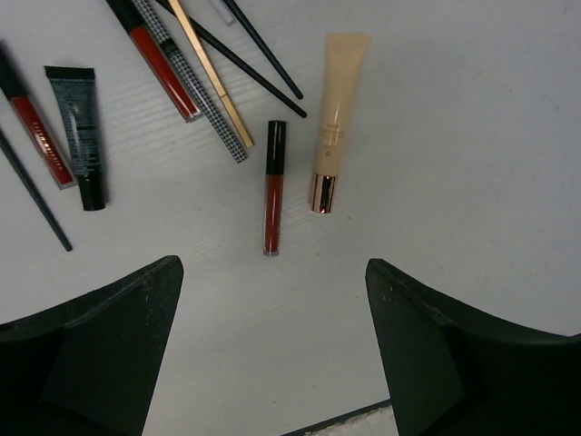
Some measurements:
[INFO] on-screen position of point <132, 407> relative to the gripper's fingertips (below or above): below
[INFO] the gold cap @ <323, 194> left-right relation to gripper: right
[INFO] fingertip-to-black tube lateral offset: left: 13.4 cm
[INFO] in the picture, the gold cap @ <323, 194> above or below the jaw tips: above
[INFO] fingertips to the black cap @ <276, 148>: 12.7 cm
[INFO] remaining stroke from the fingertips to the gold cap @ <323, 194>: 10.4 cm
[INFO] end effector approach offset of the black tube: 11.5 cm
